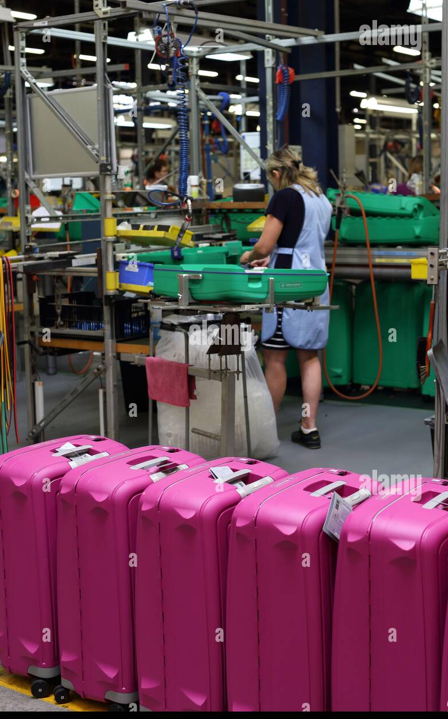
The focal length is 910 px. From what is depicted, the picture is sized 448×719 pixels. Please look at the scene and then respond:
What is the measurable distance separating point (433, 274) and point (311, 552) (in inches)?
53.5

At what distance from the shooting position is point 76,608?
8.82 ft

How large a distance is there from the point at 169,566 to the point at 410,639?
2.22 feet

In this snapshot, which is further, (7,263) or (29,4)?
(29,4)

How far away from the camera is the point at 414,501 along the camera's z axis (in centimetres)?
237

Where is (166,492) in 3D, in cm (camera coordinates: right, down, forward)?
(-16, 36, 249)

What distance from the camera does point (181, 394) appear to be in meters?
4.38

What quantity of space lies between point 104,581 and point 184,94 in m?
3.29

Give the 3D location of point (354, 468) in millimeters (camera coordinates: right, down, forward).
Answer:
(704, 589, 4935)

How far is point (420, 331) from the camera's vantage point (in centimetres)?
628

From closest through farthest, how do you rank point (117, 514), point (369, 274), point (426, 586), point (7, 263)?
1. point (426, 586)
2. point (117, 514)
3. point (7, 263)
4. point (369, 274)

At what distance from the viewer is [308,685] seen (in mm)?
2299

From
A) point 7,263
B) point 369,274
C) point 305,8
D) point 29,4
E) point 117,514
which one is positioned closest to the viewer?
point 117,514

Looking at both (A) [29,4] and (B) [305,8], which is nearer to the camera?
(B) [305,8]

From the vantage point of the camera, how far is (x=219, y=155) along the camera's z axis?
44.4 feet

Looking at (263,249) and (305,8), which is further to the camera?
(305,8)

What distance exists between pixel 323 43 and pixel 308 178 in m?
2.14

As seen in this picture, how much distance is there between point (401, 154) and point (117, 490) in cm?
1593

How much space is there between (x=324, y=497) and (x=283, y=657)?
419 millimetres

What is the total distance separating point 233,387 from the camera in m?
4.41

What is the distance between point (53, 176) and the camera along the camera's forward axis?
5.20 metres

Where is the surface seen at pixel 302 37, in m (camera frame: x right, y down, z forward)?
(0.54, -2.20, 6.25)

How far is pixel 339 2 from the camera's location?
15.2m
